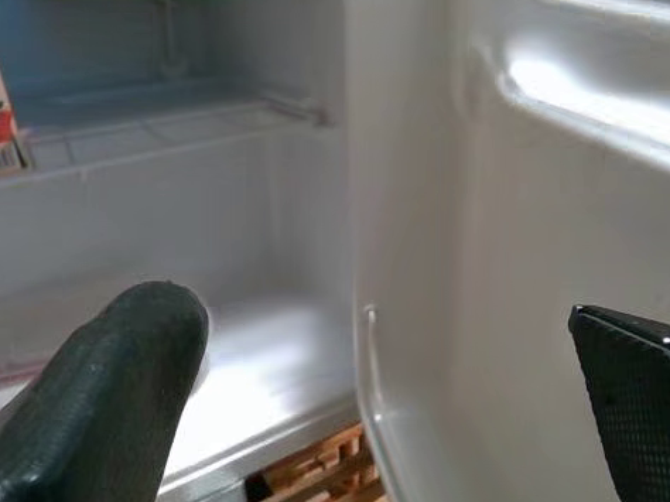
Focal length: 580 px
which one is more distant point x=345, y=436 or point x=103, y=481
point x=345, y=436

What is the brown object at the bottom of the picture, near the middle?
It appears to be a brown woven item, such as a wicker basket.

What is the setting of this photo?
Inside an open refrigerator or freezer.

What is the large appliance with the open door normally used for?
It is normally used for keeping food cold or frozen.

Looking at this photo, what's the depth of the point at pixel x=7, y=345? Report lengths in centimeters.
42.5

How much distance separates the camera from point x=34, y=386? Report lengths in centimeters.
6.5

